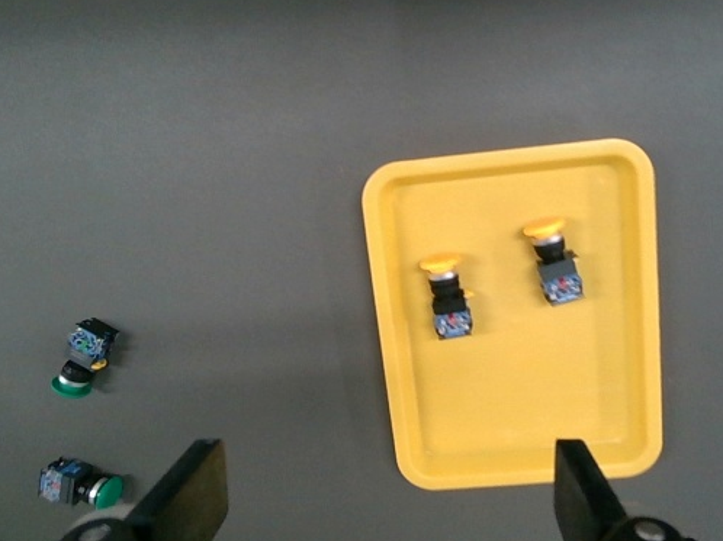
What depth would a depth sensor at the camera report for the yellow button located at (x=549, y=226)? A rough figure will do.
=> around 51 cm
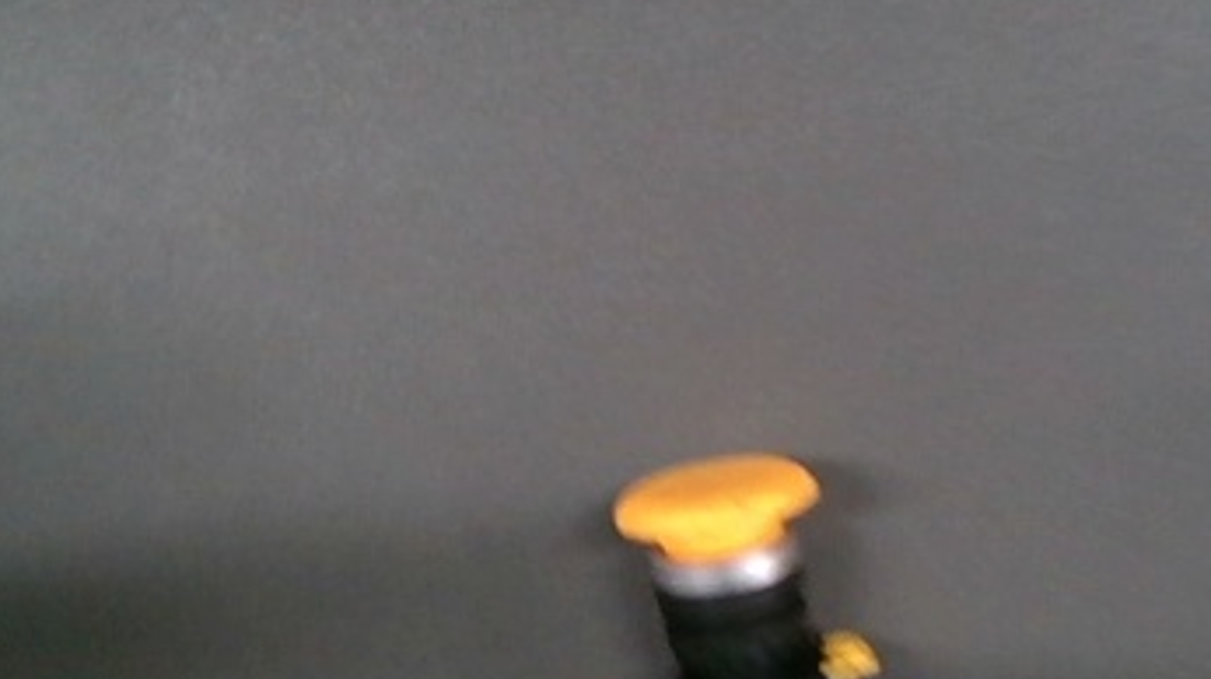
What depth would a depth sensor at the camera report for the yellow button located at (x=712, y=509)? A rough figure will do.
=> around 26 cm
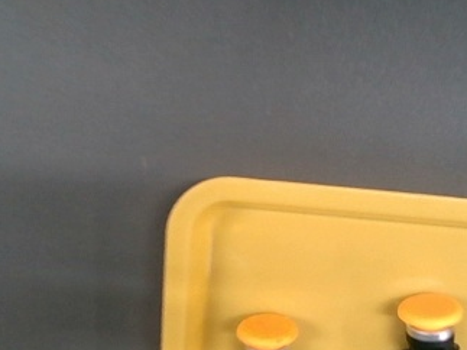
What depth would a depth sensor at the camera report for the yellow button located at (x=422, y=311)? A rough figure will do.
=> around 35 cm
